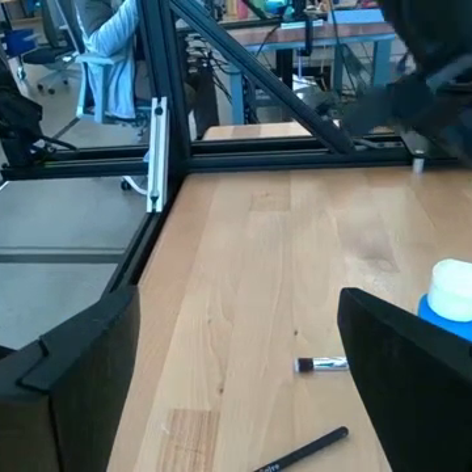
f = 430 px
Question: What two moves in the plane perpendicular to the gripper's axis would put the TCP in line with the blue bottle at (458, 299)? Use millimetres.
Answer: Move the gripper 117 mm right and 51 mm down.

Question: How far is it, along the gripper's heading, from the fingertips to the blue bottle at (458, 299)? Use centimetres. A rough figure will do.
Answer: Approx. 9 cm.

